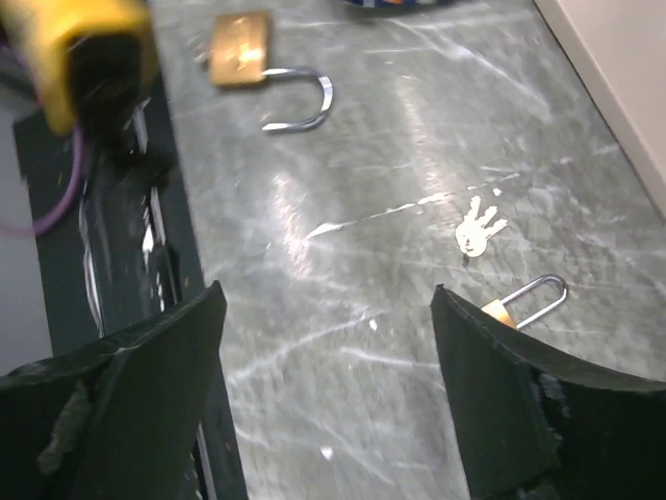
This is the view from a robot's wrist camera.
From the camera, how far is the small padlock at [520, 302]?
0.307 meters

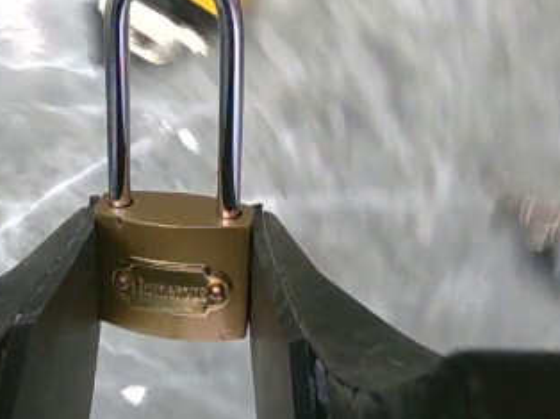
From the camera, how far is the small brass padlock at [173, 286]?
0.132 meters

